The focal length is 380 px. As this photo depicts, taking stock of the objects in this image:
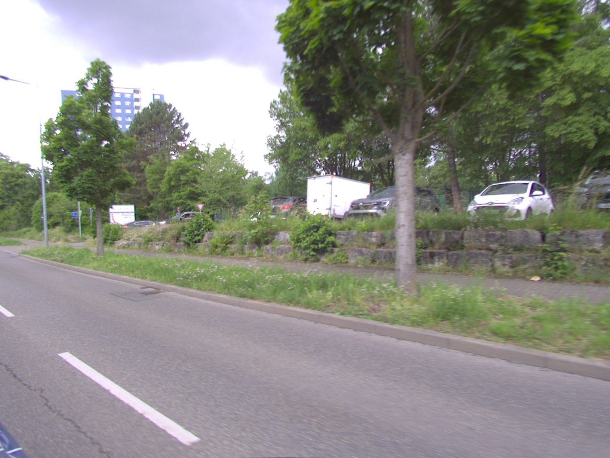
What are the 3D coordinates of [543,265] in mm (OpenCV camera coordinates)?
(5076, 756, 8428)

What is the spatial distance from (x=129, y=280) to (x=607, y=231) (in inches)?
459

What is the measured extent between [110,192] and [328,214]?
10673 millimetres

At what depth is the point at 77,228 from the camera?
38414 millimetres

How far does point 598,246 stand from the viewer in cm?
802

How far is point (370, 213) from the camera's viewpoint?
43.2 feet

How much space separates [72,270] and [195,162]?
35.2 m

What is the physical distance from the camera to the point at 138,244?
22222 millimetres

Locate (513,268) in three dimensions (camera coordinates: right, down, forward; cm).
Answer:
(467, 85, 883)

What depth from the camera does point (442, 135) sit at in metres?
6.31

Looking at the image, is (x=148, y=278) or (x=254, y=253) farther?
(x=254, y=253)

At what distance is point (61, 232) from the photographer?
43.5m

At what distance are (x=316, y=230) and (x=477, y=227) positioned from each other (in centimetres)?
477

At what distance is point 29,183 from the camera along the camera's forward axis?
182ft

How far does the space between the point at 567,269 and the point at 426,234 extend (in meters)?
3.27

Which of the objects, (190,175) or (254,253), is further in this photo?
(190,175)

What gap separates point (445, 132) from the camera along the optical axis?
20.2 ft

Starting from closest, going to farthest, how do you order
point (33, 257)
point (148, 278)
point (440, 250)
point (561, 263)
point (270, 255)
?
point (561, 263) → point (440, 250) → point (148, 278) → point (270, 255) → point (33, 257)

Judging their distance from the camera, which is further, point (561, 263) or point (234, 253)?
point (234, 253)

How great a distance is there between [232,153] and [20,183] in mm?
44936

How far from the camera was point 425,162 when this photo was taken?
3056 centimetres

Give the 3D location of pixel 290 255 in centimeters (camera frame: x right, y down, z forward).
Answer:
(-52, 90, 1326)

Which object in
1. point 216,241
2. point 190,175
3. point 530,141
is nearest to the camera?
point 216,241
